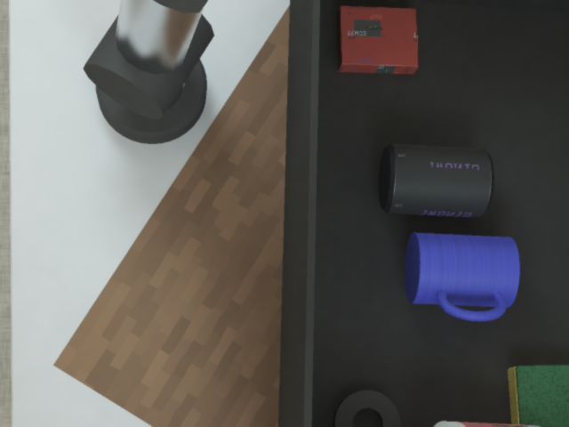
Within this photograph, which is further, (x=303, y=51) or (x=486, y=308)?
(x=486, y=308)

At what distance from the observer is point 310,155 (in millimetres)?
900

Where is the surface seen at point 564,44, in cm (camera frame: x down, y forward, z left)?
(-19.6, 118.9, -32.6)

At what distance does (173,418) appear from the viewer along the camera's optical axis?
1.051 meters

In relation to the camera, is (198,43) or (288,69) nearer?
(198,43)

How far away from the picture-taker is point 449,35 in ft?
3.860

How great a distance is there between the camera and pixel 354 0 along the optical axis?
1174 millimetres

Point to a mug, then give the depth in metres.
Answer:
(462, 273), 1.040 metres

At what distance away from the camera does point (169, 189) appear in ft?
3.624

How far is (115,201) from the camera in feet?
3.597

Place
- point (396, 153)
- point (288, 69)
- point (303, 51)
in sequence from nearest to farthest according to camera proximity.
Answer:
point (303, 51)
point (396, 153)
point (288, 69)

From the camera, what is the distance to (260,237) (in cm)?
110.3

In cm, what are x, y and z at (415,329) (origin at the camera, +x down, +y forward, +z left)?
(12.4, 109.6, -14.1)

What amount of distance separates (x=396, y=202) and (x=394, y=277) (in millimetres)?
90

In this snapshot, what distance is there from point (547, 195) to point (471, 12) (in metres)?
0.229

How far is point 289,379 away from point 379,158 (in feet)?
0.947

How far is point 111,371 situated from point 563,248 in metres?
0.509

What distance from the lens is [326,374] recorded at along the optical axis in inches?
42.34
